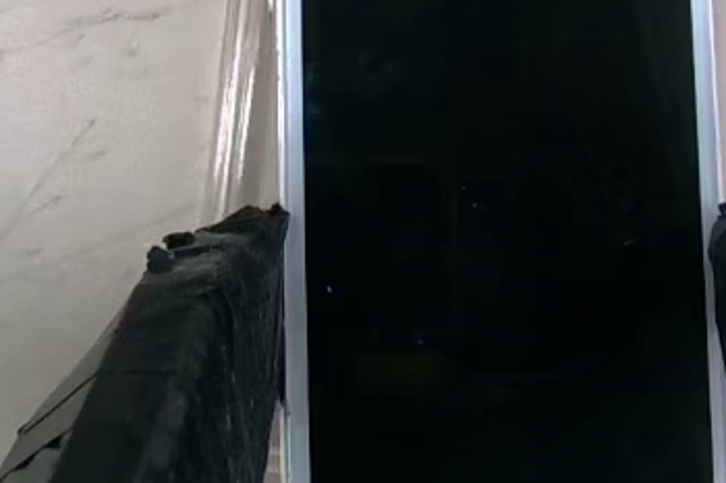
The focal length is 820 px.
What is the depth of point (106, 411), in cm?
6.1
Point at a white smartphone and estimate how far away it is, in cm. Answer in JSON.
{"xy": [496, 158], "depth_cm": 10.0}
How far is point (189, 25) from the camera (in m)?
0.106
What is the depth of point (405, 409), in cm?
9.7
